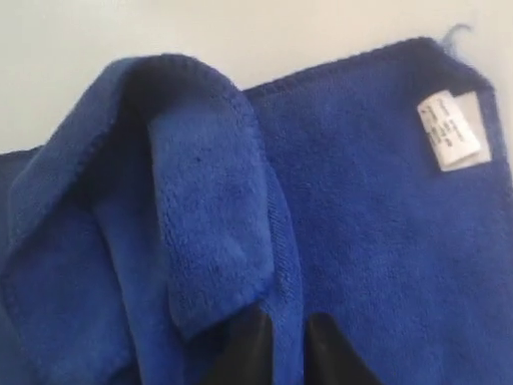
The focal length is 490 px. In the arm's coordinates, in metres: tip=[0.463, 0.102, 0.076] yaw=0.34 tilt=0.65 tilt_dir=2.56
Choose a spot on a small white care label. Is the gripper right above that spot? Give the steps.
Small white care label: pixel (450, 130)
Where the gripper would land: (356, 333)
Gap right in the picture ≈ 0.034 m
Gap up in the picture ≈ 0.073 m
Picture right, in the arm's axes = (cos(yaw), sin(yaw)) = (cos(0.34), sin(0.34)) = (0.943, 0.333)
Picture up, in the arm's axes = (-sin(yaw), cos(yaw)) = (-0.333, 0.943)
Move = gap right × picture right + gap up × picture up = 0.034 × (0.943, 0.333) + 0.073 × (-0.333, 0.943) = (0.008, 0.080) m
Goal = tip + move = (0.463, 0.102) + (0.008, 0.080) = (0.471, 0.182) m
Length of the move = √(0.008² + 0.080²) = 0.080 m
Lined up (within 0.02 m)? 0.080 ≥ 0.02, so no
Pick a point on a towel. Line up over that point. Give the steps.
Towel: pixel (388, 250)
Where the gripper would land: (356, 333)
Gap right in the picture ≈ 0.012 m
Gap up in the picture ≈ 0.030 m
Picture right, in the arm's axes = (cos(yaw), sin(yaw)) = (cos(0.34), sin(0.34)) = (0.943, 0.333)
Picture up, in the arm's axes = (-sin(yaw), cos(yaw)) = (-0.333, 0.943)
Move = gap right × picture right + gap up × picture up = 0.012 × (0.943, 0.333) + 0.030 × (-0.333, 0.943) = (0.001, 0.032) m
Goal = tip + move = (0.463, 0.102) + (0.001, 0.032) = (0.464, 0.134) m
Length of the move = √(0.001² + 0.032²) = 0.032 m
Already lined up (within 0.02 m)? 0.032 ≥ 0.02, so no
